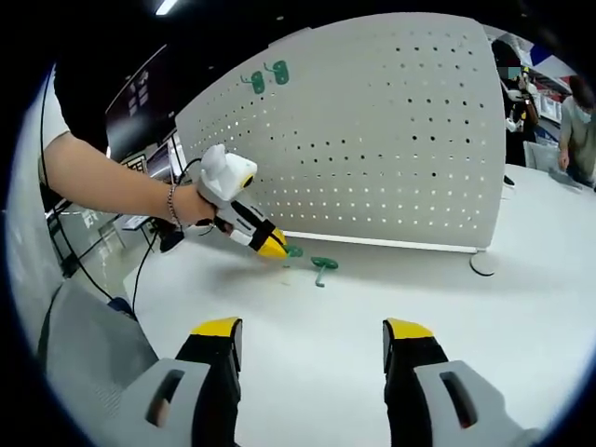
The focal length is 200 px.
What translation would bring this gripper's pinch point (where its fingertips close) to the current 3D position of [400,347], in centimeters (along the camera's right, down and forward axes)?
(3.2, 0.0, -5.5)

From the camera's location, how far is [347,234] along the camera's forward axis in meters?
0.354

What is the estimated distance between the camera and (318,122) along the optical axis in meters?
0.268

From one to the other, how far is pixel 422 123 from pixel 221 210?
30.5 cm

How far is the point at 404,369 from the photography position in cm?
6.0

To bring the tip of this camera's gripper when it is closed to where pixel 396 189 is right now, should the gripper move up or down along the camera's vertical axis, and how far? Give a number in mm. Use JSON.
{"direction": "up", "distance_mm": 114}

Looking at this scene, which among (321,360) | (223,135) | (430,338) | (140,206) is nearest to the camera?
(430,338)

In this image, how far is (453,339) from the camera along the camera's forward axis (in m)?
0.148

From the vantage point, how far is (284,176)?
35.1 centimetres

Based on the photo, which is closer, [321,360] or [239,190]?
[321,360]

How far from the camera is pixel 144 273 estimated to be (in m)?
0.414

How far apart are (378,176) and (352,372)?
0.257 metres

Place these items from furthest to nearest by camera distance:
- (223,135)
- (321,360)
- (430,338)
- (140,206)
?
(223,135), (140,206), (321,360), (430,338)

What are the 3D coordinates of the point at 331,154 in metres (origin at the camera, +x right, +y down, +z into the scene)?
(0.034, -0.115, 0.288)

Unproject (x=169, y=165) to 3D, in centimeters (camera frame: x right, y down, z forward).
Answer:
(-59.8, -27.2, 65.5)

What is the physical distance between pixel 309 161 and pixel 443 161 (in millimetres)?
209

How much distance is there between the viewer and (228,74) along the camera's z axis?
0.276 metres

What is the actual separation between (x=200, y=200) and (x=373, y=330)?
0.291 m

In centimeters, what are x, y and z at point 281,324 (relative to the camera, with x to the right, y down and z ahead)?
(-3.5, 12.3, 23.1)

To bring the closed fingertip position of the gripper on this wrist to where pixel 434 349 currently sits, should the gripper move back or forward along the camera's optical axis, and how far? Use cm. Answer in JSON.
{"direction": "back", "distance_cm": 6.4}

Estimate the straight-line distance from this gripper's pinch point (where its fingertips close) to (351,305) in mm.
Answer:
125

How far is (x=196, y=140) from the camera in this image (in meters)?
0.413

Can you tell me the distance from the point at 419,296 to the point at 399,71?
0.975ft

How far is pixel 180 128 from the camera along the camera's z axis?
42.3cm

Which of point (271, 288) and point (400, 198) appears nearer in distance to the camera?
point (400, 198)

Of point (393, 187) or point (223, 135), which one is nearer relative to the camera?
point (393, 187)

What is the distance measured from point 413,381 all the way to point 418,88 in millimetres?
288
